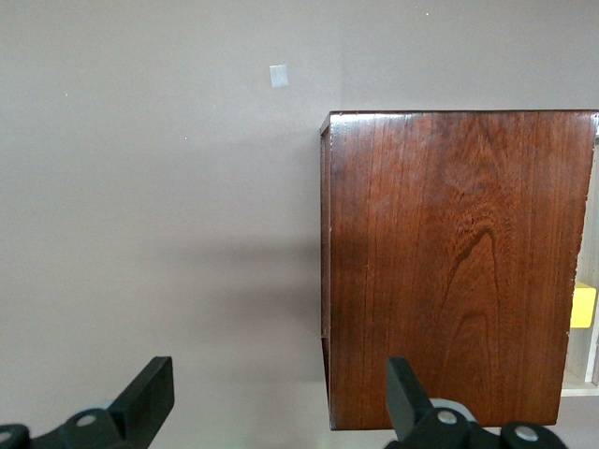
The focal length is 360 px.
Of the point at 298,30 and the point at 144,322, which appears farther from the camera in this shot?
the point at 144,322

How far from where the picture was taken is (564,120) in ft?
1.12

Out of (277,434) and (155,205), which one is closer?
(155,205)

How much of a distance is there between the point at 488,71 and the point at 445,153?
27.9cm

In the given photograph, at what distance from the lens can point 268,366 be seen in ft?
2.03

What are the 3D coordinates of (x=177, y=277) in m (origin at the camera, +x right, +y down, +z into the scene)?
(-0.202, 0.079, 0.586)

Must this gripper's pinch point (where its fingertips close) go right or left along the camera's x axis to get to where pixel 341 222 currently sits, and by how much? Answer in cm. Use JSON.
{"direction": "right", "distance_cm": 4.8}

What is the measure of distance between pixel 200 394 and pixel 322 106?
0.52m

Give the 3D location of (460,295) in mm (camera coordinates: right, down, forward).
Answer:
(164, 69, 373)

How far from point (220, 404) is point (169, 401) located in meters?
0.55

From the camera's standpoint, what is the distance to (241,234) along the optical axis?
0.57 m

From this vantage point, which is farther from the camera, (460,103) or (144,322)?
(144,322)

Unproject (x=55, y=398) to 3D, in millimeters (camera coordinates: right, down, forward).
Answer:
(-430, 296, 627)

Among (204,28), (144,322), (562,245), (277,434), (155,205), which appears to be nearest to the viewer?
(562,245)

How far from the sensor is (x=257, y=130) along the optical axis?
1.781ft

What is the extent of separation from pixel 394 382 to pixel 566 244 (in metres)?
0.33

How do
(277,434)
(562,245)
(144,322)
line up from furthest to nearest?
1. (277,434)
2. (144,322)
3. (562,245)

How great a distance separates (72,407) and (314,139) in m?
0.62

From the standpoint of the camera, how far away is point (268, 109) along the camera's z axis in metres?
0.54

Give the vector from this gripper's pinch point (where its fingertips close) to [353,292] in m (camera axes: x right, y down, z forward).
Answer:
(0.062, 0.003, 0.206)

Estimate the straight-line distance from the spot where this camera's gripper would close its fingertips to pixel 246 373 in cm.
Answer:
50.0

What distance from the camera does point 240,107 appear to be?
1.759 ft

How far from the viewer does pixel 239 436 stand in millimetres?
644

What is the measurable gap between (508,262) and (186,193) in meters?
0.44

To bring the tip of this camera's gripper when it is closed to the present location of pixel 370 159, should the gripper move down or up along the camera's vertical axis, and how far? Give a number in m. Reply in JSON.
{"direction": "up", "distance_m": 0.128}

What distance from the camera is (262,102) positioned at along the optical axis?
1.755 ft

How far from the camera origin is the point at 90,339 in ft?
1.99
